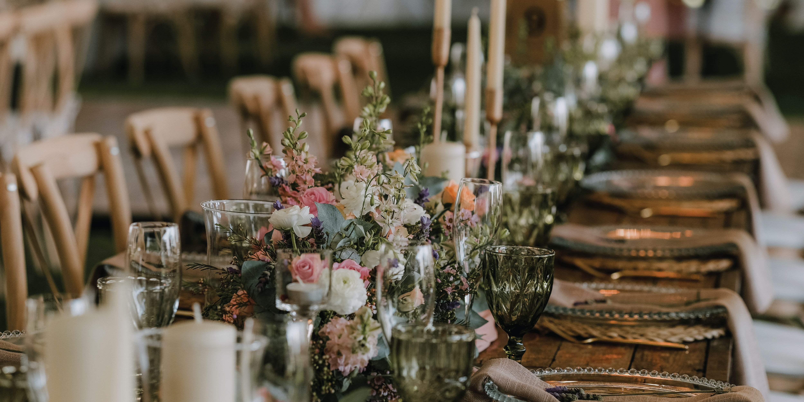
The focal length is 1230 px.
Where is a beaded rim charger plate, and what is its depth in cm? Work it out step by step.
Location: (643, 243)
Edge pixels: (551, 239), (735, 246)
Size in pixels = sqrt((735 - 551)^2 + (246 - 239)^2) = 184 px
Real size ≈ 33.2 cm
Distance = focal length * real size / size in pixels = 1230 * 33.2 / 184 = 221.9 cm
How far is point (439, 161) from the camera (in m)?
1.902
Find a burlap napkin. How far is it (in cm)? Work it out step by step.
Location: (707, 238)
Edge pixels: (553, 228), (769, 272)
Size in pixels = sqrt((769 - 553)^2 + (272 - 228)^2) = 220 px
Real size ≈ 39.5 cm
Distance = focal length * real size / size in pixels = 1230 * 39.5 / 220 = 220.8 cm
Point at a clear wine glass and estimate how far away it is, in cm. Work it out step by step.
Location: (476, 227)
Edge pixels: (465, 323), (481, 178)
Size in pixels = sqrt((481 - 465)^2 + (323 - 178)^2) = 146 px
Real size ≈ 20.1 cm
Distance = focal length * real size / size in pixels = 1230 * 20.1 / 146 = 169.3 cm
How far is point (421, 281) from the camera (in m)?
1.517
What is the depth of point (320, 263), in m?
1.464
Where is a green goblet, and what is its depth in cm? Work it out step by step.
Location: (517, 289)
Edge pixels: (514, 359), (519, 246)
Size in pixels = sqrt((519 - 514)^2 + (359 - 246)^2) = 113 px
Real size ≈ 14.9 cm
Distance = focal length * real size / size in pixels = 1230 * 14.9 / 113 = 162.2 cm
